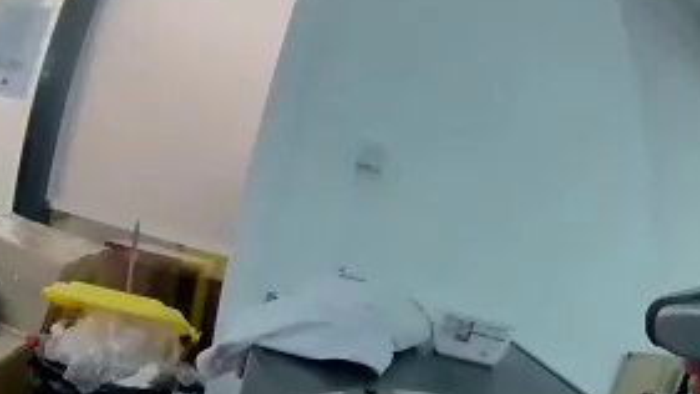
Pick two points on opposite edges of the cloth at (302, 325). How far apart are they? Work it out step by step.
Real size ~ 34.6 cm
Opposite edges: (226, 328), (428, 322)
Size in the image = sqrt((428 - 226)**2 + (328 - 322)**2) = 202 px
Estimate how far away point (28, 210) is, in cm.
128.4
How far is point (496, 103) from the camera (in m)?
1.240
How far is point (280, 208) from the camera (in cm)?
116.5
